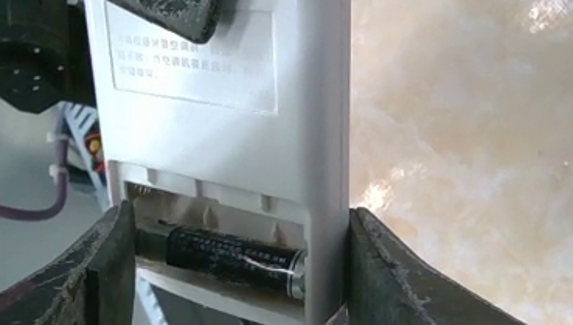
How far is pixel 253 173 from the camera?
125 millimetres

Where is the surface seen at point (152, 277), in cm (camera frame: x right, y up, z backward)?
(-3.0, -2.5, -14.9)

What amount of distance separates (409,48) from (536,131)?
7.9 centimetres

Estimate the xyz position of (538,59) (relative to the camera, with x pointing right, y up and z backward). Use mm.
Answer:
(112, 46, -301)

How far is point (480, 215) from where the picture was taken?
310 millimetres

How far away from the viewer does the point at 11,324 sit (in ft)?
0.276

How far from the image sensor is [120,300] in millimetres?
113

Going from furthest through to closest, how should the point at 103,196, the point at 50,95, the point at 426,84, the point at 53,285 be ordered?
the point at 103,196 → the point at 50,95 → the point at 426,84 → the point at 53,285

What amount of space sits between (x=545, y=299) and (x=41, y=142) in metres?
0.404

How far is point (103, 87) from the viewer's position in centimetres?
13.5

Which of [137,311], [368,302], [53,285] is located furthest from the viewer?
[137,311]

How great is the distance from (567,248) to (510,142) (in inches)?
2.03

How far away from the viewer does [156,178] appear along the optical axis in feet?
0.455

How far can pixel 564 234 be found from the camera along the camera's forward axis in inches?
11.25

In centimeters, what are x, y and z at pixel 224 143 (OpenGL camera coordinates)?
(-1.2, 0.4, -12.6)

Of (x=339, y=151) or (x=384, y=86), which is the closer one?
(x=339, y=151)

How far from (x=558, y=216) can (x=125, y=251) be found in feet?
0.733

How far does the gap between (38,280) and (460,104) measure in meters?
0.255

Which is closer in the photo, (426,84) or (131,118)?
(131,118)

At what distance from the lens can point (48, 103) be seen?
0.400 metres

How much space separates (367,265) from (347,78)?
3.3 cm

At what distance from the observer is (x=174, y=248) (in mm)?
141
